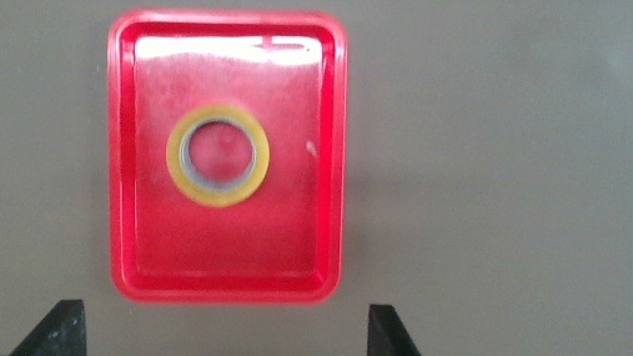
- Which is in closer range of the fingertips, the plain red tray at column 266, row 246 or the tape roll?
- the tape roll
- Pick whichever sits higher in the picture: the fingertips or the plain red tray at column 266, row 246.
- the plain red tray at column 266, row 246
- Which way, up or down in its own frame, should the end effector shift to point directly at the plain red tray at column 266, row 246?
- down
